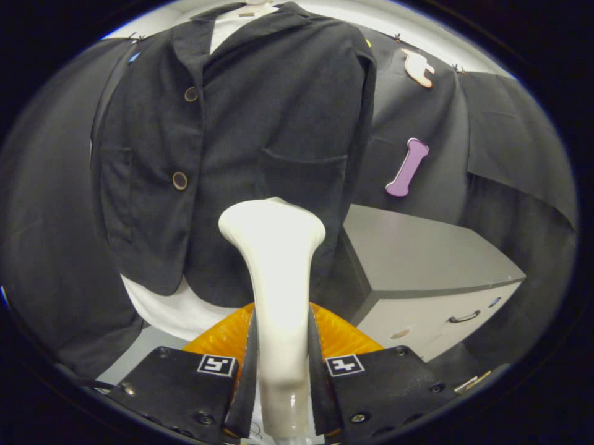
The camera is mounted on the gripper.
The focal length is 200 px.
<question>Give me the range from the camera to the grey cabinet at (429, 259).
A. 27.0 centimeters
B. 43.1 centimeters
C. 68.9 centimeters
D. 109.9 centimeters</question>
<answer>A</answer>
<question>Give me the range from the camera to the upright cream plastic garment steamer at (275, 290).
A. 52.1 centimeters
B. 31.8 centimeters
C. 11.9 centimeters
D. 19.4 centimeters</question>
<answer>C</answer>
<question>Give me the range from the camera to the dark buttoned jacket at (231, 143).
A. 32.0 centimeters
B. 19.8 centimeters</question>
<answer>B</answer>
<question>Give me the range from the camera to the point at (252, 187).
A. 38.3 centimeters
B. 6.9 centimeters
C. 12.2 centimeters
D. 21.7 centimeters</question>
<answer>D</answer>
<question>Give me the range from the camera to the white shirt at (176, 311).
A. 27.2 centimeters
B. 12.4 centimeters</question>
<answer>A</answer>
<question>Give me the range from the camera to the point at (132, 128).
A. 17.1 centimeters
B. 8.7 centimeters</question>
<answer>A</answer>
<question>How far from the grey cabinet at (429, 259) is the upright cream plastic garment steamer at (275, 290)?
A. 57.7 centimeters
B. 27.3 centimeters
C. 121.8 centimeters</question>
<answer>B</answer>
<question>I'd like the distance from the camera to the point at (442, 268).
A. 11.8 centimeters
B. 25.0 centimeters</question>
<answer>B</answer>
